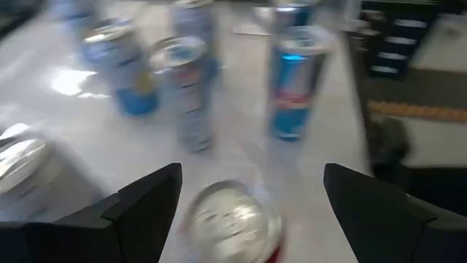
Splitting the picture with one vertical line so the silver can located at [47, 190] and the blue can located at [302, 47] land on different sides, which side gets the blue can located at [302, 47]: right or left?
Right.
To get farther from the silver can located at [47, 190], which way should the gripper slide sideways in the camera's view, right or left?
Right.
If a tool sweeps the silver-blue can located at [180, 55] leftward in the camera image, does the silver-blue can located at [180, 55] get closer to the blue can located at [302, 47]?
No.
